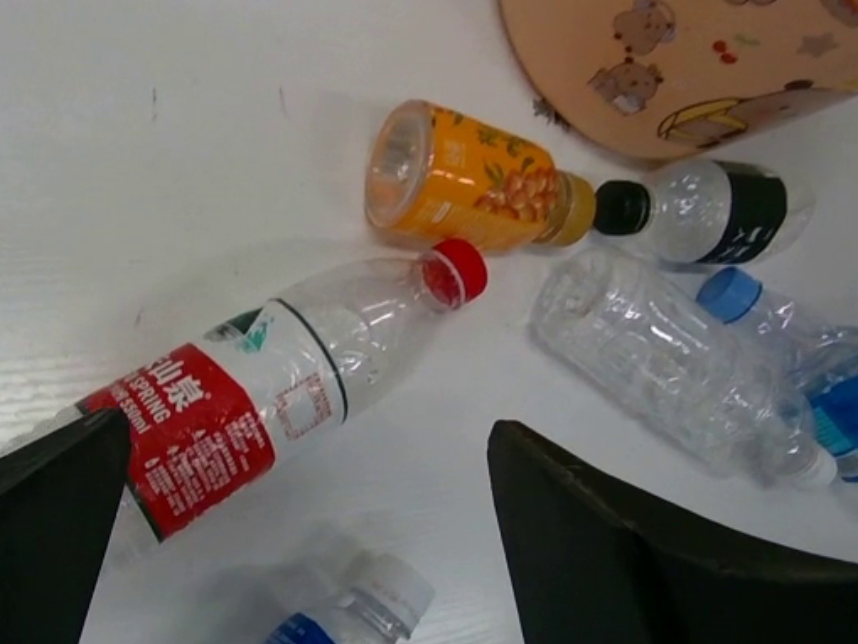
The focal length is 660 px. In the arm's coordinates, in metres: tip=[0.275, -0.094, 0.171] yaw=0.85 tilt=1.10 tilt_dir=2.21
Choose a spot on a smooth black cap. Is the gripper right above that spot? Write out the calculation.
Smooth black cap: pixel (622, 213)
Spot straight below the gripper: (211, 443)
Error right in the picture ≈ 0.233 m
Error up in the picture ≈ 0.136 m
Picture right, in the arm's axes = (cos(yaw), sin(yaw)) = (cos(0.85), sin(0.85)) = (0.660, 0.751)
Picture up, in the arm's axes = (-sin(yaw), cos(yaw)) = (-0.751, 0.660)
Move = error right × picture right + error up × picture up = 0.233 × (0.660, 0.751) + 0.136 × (-0.751, 0.660) = (0.052, 0.265) m
Goal = tip + move = (0.275, -0.094) + (0.052, 0.265) = (0.327, 0.171) m
Distance to move = √(0.052² + 0.265²) = 0.270 m
Lined up (within 0.02 m)? 0.270 ≥ 0.02, so no
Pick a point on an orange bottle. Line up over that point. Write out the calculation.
Orange bottle: pixel (450, 174)
Spot straight below the gripper: (211, 443)
Error right in the picture ≈ 0.101 m
Error up in the picture ≈ 0.121 m
Picture right, in the arm's axes = (cos(yaw), sin(yaw)) = (cos(0.85), sin(0.85)) = (0.660, 0.751)
Picture up, in the arm's axes = (-sin(yaw), cos(yaw)) = (-0.751, 0.660)
Move = error right × picture right + error up × picture up = 0.101 × (0.660, 0.751) + 0.121 × (-0.751, 0.660) = (-0.024, 0.156) m
Goal = tip + move = (0.275, -0.094) + (-0.024, 0.156) = (0.251, 0.062) m
Distance to move = √((-0.024)² + 0.156²) = 0.158 m
Lined up already (within 0.02 m)? 0.158 ≥ 0.02, so no
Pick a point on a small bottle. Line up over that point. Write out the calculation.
Small bottle: pixel (700, 211)
Spot straight below the gripper: (211, 443)
Error right in the picture ≈ 0.277 m
Error up in the picture ≈ 0.138 m
Picture right, in the arm's axes = (cos(yaw), sin(yaw)) = (cos(0.85), sin(0.85)) = (0.660, 0.751)
Picture up, in the arm's axes = (-sin(yaw), cos(yaw)) = (-0.751, 0.660)
Move = error right × picture right + error up × picture up = 0.277 × (0.660, 0.751) + 0.138 × (-0.751, 0.660) = (0.079, 0.299) m
Goal = tip + move = (0.275, -0.094) + (0.079, 0.299) = (0.354, 0.205) m
Distance to move = √(0.079² + 0.299²) = 0.309 m
Lined up already (within 0.02 m)? 0.309 ≥ 0.02, so no
